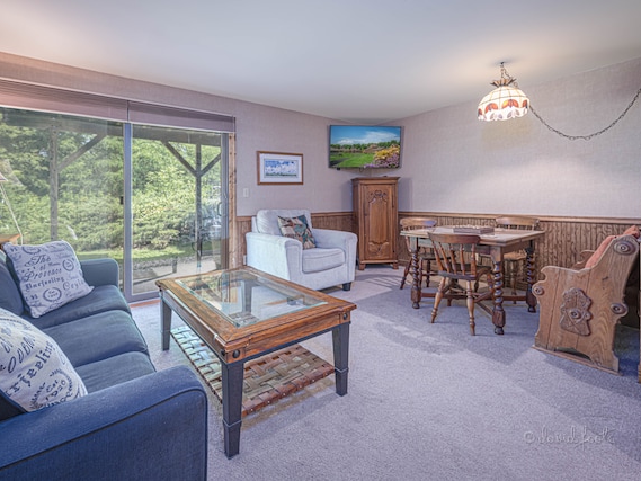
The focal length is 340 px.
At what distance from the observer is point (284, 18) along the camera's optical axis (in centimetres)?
232

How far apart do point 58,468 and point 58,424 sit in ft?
0.26

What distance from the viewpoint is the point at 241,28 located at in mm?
2431

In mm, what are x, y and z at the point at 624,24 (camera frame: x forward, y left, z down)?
(2528, -2175, -1551)

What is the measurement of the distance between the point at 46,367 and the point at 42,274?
1.42 metres

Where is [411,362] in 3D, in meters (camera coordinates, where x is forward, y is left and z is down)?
(2.16, -0.57, 0.77)

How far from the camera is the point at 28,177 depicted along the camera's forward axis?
2882 millimetres

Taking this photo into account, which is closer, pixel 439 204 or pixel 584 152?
pixel 584 152

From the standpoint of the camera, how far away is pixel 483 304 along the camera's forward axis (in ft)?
10.7

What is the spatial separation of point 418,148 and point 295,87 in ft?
6.96

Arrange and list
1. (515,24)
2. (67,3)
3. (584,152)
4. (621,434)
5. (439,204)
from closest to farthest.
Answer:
(621,434), (67,3), (515,24), (584,152), (439,204)

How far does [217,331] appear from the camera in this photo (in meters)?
1.41

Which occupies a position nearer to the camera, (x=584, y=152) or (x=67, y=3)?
(x=67, y=3)

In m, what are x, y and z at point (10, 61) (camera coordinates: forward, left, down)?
(2.72, 2.60, -1.50)

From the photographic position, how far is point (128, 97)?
10.7ft

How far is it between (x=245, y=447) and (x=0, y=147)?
3238 mm

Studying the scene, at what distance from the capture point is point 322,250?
367 cm

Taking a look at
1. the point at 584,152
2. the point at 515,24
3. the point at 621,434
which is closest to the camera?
the point at 621,434

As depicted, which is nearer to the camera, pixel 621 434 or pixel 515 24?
pixel 621 434

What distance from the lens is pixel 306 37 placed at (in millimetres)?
2588

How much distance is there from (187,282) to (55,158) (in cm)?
200

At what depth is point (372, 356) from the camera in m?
2.22

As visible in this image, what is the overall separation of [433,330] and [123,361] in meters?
2.17
